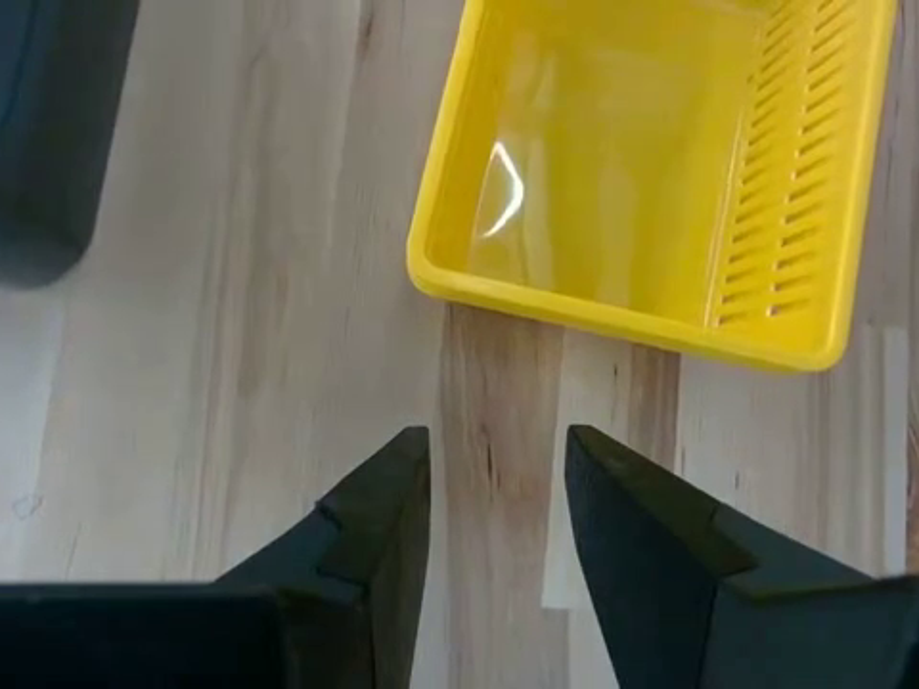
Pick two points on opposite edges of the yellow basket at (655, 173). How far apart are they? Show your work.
Actual size ≈ 11.6 cm
Opposite edges: (434, 125), (870, 190)
Apparent size = √((870 - 434)² + (190 - 125)²) = 441 px
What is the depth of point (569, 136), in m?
0.23
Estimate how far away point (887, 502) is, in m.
0.23
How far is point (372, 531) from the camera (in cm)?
6.7
